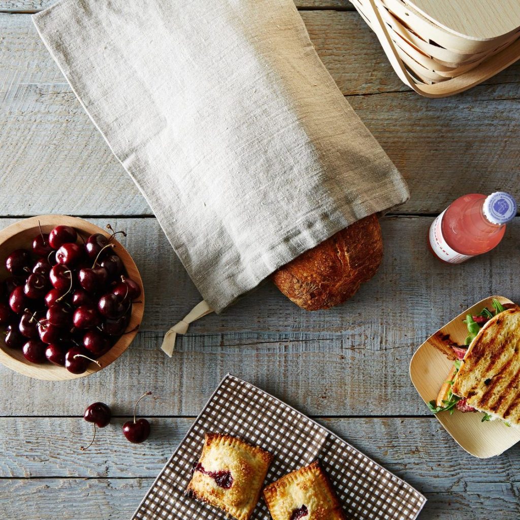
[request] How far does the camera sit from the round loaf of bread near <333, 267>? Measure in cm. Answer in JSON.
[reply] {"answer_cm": 70.2}
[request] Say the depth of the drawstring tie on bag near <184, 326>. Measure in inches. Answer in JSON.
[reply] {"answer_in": 30.2}
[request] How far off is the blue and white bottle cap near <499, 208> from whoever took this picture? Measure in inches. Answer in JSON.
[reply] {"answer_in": 25.8}
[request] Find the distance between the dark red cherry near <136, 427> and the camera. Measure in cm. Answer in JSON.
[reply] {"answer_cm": 75.7}
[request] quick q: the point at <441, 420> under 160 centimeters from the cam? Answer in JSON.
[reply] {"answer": true}
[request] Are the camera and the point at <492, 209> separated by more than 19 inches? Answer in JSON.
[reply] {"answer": true}
